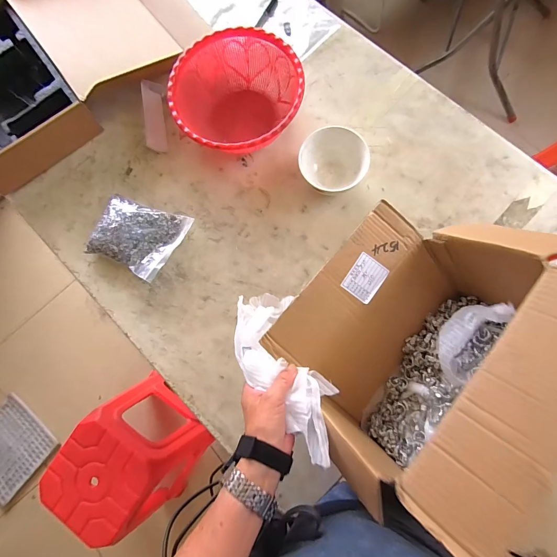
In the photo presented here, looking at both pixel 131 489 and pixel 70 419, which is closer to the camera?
pixel 131 489

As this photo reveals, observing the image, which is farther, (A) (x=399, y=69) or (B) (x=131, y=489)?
(B) (x=131, y=489)

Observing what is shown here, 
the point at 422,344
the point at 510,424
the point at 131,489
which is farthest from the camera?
the point at 131,489

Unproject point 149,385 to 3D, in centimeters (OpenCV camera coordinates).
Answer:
(-45.8, 38.0, 112.6)

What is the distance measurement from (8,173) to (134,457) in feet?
2.419

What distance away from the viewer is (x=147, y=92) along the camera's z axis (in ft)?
2.209

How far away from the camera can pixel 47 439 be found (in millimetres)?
1279

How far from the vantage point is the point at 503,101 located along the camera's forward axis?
4.163 feet

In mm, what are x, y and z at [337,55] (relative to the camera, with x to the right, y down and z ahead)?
(127, -476, 678)

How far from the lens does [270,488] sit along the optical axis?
360mm

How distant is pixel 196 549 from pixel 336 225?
524 mm

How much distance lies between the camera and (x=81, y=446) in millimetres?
861

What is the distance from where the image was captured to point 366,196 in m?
0.626

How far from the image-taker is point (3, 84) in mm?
706

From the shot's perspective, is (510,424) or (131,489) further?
(131,489)

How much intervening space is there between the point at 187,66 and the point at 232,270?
0.414m

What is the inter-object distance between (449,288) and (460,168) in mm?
268

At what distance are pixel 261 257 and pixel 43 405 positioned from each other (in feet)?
4.166

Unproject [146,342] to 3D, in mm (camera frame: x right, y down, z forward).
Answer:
(-256, 123, 615)

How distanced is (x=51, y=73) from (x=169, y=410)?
115.5 cm

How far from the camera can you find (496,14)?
1046mm

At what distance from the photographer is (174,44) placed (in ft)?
2.345

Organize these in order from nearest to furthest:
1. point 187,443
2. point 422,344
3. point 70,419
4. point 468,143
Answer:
1. point 422,344
2. point 468,143
3. point 187,443
4. point 70,419
